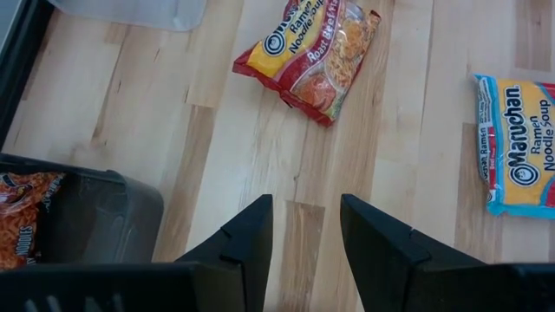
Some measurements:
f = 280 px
Gripper's leading side when heading for the blue-edged yellow packet at column 515, row 102, camera view: left or right? Answer: right
Along the image's horizontal, which way should someone push the blue-edged yellow packet at column 515, row 102 to move it toward the red-yellow packet at column 303, row 61, right or left? Answer: left
